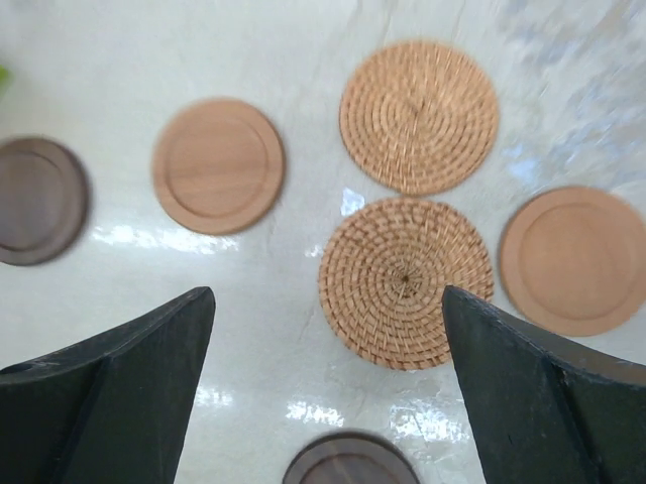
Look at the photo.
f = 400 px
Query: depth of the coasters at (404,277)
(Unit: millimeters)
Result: about 247 mm
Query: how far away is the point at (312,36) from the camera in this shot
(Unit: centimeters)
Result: about 26.4 cm
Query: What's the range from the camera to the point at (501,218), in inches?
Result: about 9.8 in
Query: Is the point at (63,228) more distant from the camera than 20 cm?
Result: yes
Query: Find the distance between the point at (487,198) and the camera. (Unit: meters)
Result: about 0.249 m
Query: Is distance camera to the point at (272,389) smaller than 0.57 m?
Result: yes
